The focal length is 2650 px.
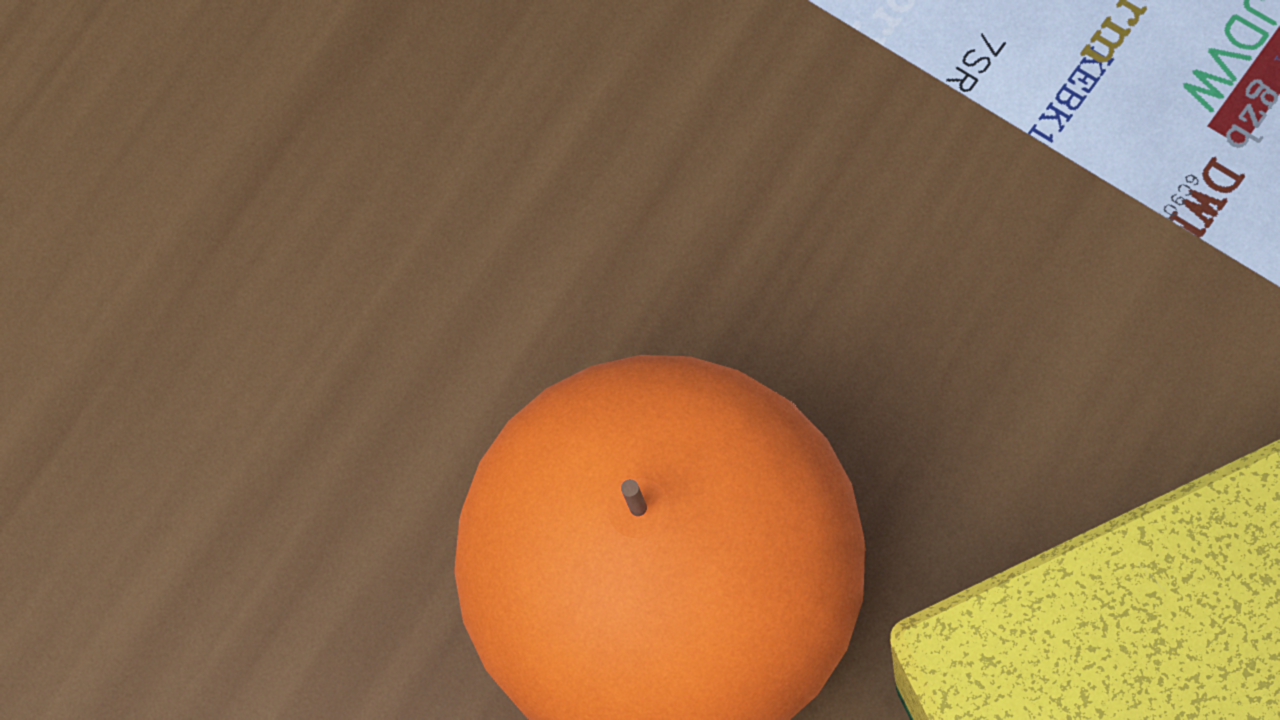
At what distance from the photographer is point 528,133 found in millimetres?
460

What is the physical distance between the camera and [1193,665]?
379 millimetres

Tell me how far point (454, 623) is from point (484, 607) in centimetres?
4.7

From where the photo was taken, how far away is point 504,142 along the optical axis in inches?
18.12

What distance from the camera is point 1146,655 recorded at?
381 mm

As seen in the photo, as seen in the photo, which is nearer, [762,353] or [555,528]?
[555,528]

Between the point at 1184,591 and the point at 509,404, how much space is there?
0.121m

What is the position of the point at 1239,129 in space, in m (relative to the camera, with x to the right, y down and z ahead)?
(0.101, -0.039, 0.445)

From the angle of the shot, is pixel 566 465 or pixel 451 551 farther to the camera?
pixel 451 551

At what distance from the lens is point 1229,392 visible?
1.413 ft

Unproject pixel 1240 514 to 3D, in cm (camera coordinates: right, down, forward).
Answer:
(8.7, 2.2, 38.6)

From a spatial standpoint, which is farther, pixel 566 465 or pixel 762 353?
pixel 762 353

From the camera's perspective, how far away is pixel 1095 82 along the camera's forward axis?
0.451 metres

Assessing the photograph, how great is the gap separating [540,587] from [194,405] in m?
0.098

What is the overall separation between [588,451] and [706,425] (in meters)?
0.017

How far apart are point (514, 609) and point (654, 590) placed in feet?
0.072

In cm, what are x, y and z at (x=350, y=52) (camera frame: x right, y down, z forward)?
(-5.1, -5.4, 47.0)

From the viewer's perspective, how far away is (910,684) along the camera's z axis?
38.7 centimetres

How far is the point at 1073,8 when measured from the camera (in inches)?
17.95

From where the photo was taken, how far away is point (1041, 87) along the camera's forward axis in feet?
1.482

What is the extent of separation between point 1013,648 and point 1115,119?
108mm
